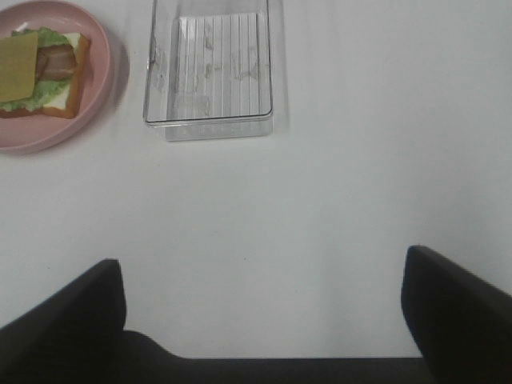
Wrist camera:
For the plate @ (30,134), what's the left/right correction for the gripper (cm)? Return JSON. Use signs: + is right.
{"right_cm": -24.7}
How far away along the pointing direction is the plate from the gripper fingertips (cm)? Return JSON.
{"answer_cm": 34.7}
